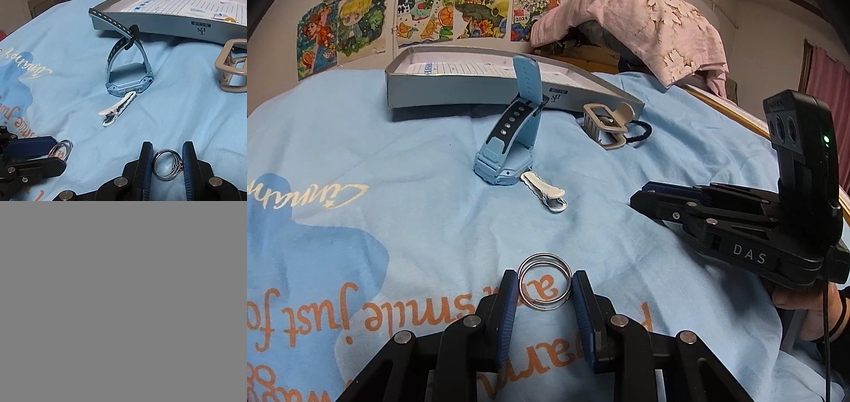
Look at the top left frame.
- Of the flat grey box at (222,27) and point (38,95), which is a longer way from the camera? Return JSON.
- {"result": "point (38,95)"}
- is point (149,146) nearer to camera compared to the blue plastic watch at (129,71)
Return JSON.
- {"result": true}
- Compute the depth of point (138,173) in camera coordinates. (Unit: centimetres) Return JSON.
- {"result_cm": 8.7}
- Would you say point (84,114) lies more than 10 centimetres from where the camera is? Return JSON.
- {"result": true}
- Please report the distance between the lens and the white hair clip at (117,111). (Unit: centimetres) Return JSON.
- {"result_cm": 16.6}
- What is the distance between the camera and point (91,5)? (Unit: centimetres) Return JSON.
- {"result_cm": 36.9}
